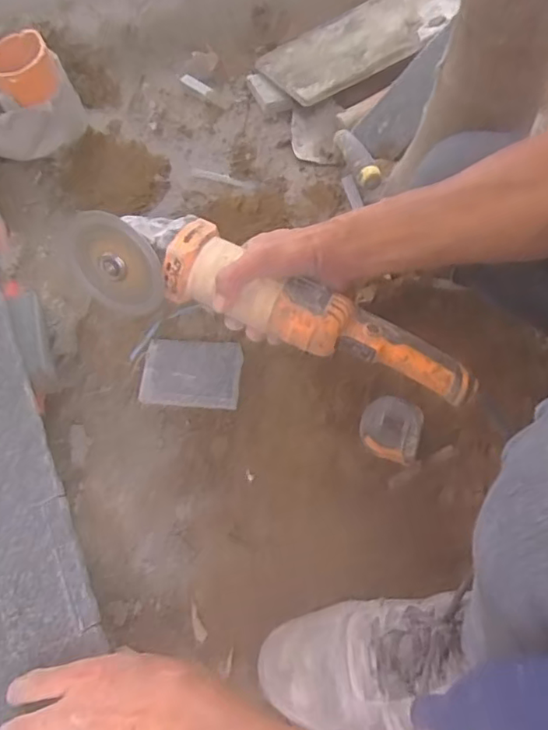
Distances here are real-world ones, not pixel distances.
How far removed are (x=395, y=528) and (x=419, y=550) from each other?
0.034 meters

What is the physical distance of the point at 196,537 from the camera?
2.182ft

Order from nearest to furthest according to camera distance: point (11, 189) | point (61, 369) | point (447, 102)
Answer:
point (447, 102) < point (61, 369) < point (11, 189)

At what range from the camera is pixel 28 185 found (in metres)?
0.856

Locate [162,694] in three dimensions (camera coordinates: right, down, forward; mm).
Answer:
(-84, 246, 448)

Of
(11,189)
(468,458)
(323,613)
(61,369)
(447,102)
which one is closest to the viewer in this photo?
(447,102)

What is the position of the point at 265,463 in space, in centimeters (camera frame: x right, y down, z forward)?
(-1.0, 11.8, 69.6)

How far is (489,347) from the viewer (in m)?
0.717

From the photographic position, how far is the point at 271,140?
33.16 inches

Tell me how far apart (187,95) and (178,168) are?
5.93 inches

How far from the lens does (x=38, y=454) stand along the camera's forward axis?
576mm

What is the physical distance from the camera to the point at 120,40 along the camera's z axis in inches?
37.15

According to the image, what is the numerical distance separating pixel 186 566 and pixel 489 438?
379mm

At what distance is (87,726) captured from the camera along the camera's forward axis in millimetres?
443

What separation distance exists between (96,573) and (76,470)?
0.120 m

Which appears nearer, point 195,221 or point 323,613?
point 195,221

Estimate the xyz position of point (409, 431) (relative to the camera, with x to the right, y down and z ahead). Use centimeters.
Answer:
(15.5, 7.5, 64.9)

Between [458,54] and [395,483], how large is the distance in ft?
1.506

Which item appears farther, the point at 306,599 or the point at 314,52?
the point at 314,52

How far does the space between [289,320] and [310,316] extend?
1.9 cm

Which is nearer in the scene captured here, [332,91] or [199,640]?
[199,640]

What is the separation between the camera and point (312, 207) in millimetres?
765

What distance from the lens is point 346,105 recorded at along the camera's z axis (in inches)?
33.23
